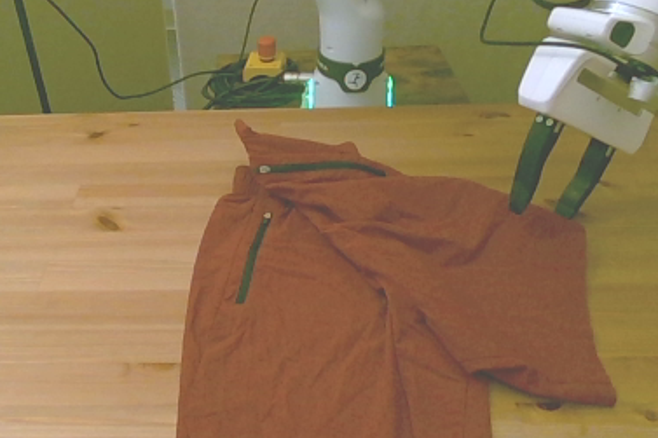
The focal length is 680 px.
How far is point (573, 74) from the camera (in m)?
0.64
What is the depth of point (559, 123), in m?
0.67
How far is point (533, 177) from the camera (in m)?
0.68
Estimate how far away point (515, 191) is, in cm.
69.2
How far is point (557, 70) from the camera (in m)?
0.63
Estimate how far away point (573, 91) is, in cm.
64.7
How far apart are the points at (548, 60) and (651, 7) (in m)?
0.11
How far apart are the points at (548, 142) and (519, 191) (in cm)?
5.7
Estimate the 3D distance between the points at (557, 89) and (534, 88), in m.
0.02
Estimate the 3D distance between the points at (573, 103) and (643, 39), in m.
0.09
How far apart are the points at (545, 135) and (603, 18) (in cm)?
11.9
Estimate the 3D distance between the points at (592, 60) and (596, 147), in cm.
12.6
